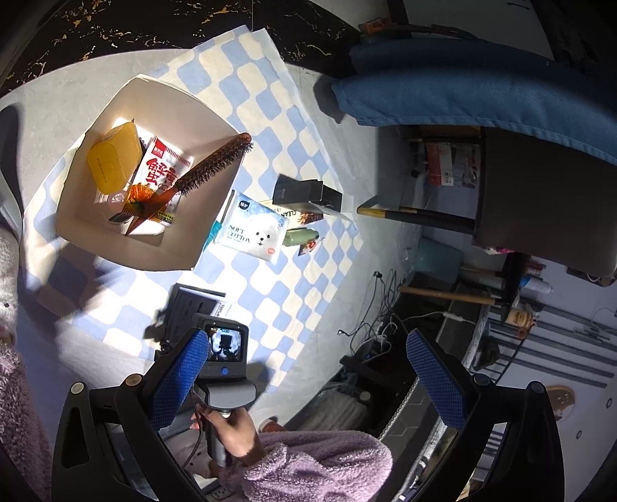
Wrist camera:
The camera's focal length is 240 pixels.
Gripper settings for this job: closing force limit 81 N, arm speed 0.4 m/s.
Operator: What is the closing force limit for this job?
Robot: 81 N
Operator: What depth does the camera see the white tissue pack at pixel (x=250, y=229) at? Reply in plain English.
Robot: 397 millimetres from the camera.
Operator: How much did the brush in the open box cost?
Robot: Can't tell from the photo
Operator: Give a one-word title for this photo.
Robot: Tabletop
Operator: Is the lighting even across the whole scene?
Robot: No, bright in places, dark in others
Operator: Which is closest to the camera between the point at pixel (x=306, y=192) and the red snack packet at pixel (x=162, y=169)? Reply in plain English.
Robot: The red snack packet, it seems.
